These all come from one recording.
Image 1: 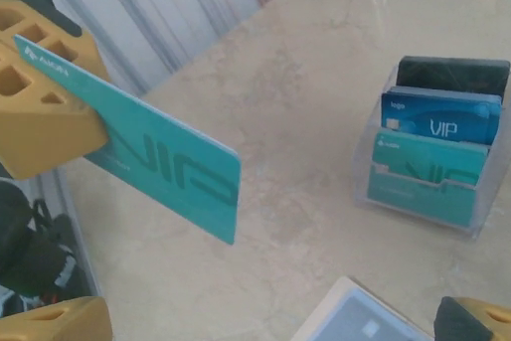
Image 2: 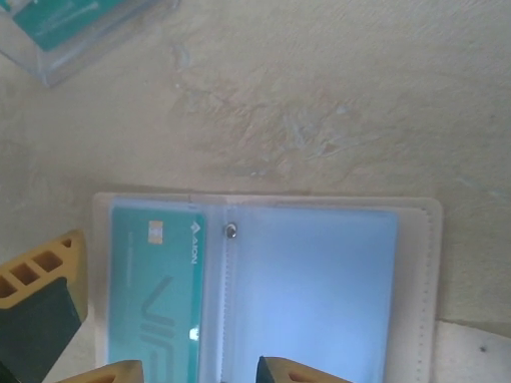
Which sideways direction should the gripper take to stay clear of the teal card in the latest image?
right
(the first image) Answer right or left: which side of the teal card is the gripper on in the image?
right
